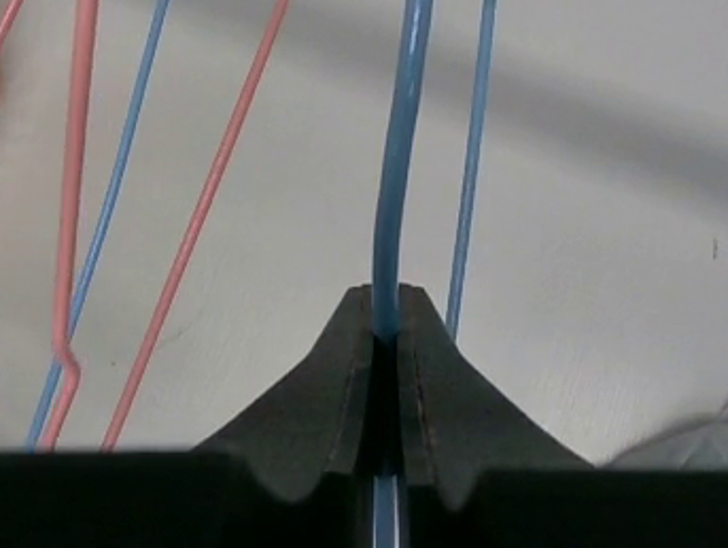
Q1. So which is further, pixel <105, 323> or pixel <720, 498>?
A1. pixel <105, 323>

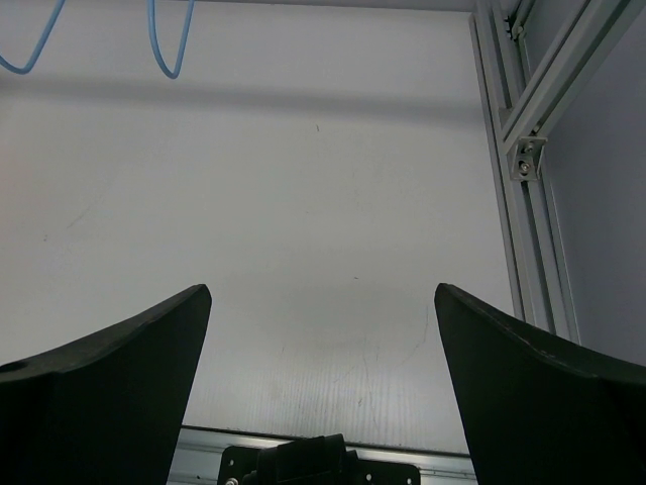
Q2. So which is further, pixel <527, 55> or pixel <423, 386>?
A2. pixel <527, 55>

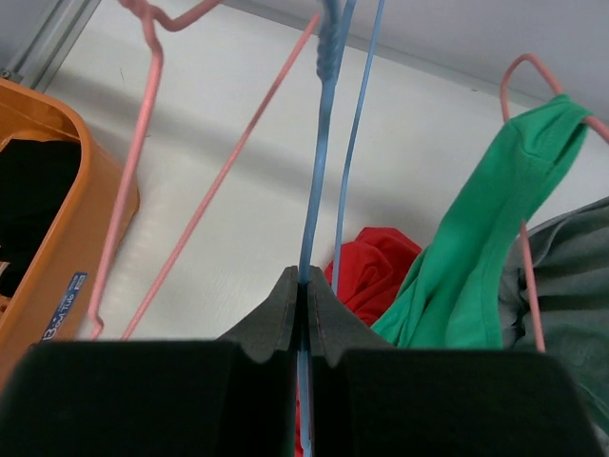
Q3. So which is further, pixel <19, 116> or pixel <571, 148>?
A3. pixel <19, 116>

